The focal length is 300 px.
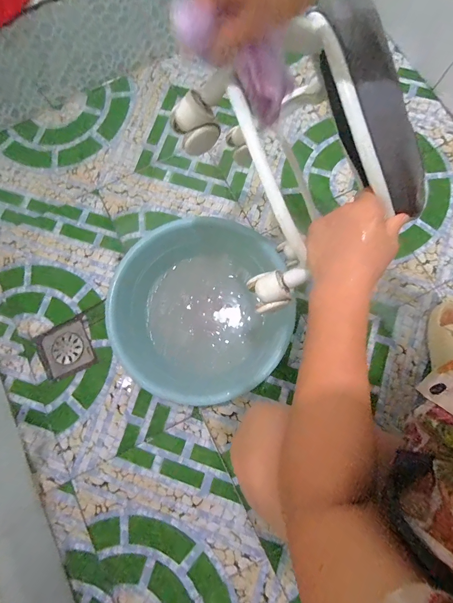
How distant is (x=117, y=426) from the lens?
63.2 cm

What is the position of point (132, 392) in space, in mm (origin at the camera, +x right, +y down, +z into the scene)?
(-204, 197, 650)

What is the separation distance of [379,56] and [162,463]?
27.58 inches

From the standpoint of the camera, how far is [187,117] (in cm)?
32.5

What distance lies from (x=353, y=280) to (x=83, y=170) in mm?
762

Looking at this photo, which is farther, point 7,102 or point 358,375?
point 7,102

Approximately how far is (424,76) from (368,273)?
84.6 cm

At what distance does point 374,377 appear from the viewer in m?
0.644

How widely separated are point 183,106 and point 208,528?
70.3 cm

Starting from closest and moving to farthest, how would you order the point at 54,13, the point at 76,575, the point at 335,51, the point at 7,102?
the point at 335,51
the point at 76,575
the point at 54,13
the point at 7,102

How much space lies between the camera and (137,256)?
612 mm

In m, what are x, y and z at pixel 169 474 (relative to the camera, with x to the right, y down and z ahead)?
(-0.117, 0.353, 0.610)

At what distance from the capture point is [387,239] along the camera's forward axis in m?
0.290

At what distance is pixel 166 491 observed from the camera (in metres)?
0.602

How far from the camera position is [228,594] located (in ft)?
1.865

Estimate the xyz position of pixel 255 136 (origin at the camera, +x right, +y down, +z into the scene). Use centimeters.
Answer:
(2.7, -15.3, 27.8)

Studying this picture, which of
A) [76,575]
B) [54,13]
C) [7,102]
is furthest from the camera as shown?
[7,102]

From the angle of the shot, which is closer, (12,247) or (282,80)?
(282,80)

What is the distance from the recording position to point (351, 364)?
269mm

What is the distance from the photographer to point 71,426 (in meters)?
0.642

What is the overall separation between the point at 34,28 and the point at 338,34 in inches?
29.54

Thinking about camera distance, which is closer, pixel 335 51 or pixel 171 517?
pixel 335 51

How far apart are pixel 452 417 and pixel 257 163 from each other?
258 mm
